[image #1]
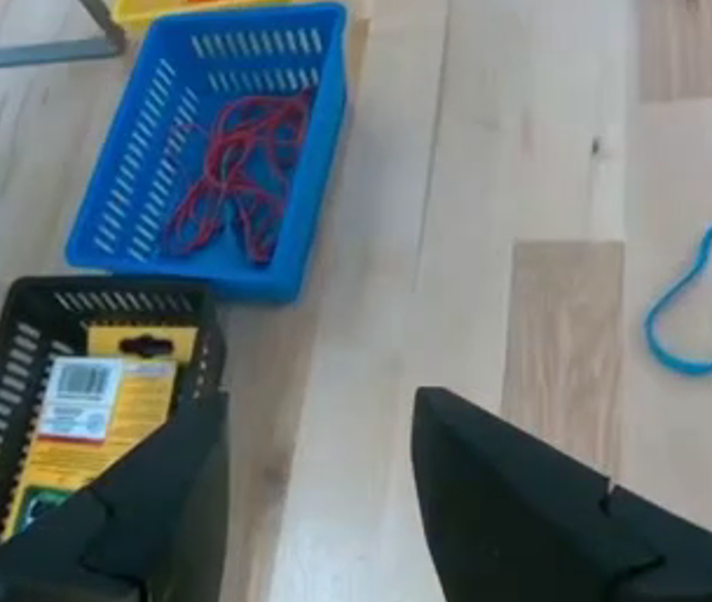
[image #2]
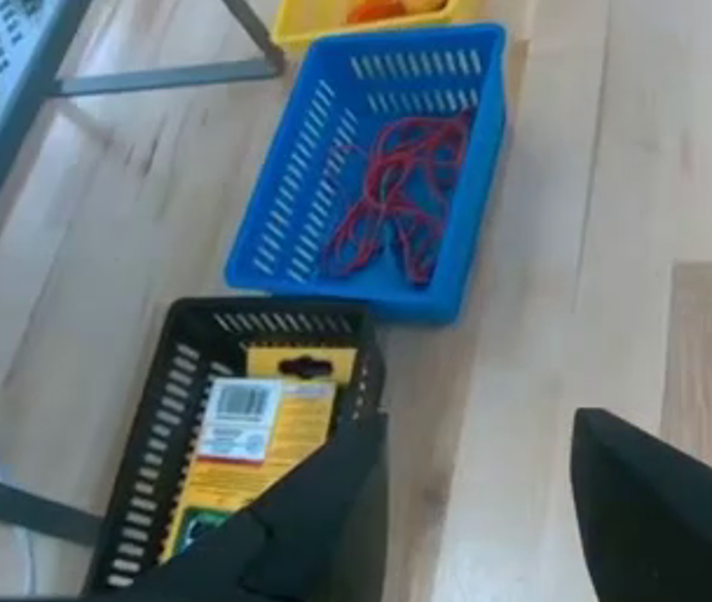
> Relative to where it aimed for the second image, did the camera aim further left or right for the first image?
right
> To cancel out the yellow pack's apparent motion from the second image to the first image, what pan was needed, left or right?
left
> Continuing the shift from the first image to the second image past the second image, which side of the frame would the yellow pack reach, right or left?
right
